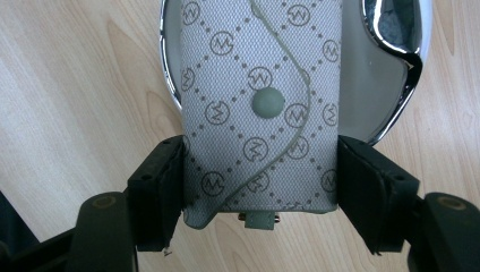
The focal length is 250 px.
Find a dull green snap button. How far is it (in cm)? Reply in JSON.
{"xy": [267, 103], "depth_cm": 8.3}
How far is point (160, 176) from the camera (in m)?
0.070
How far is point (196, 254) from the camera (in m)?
0.226
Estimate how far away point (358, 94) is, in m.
0.133
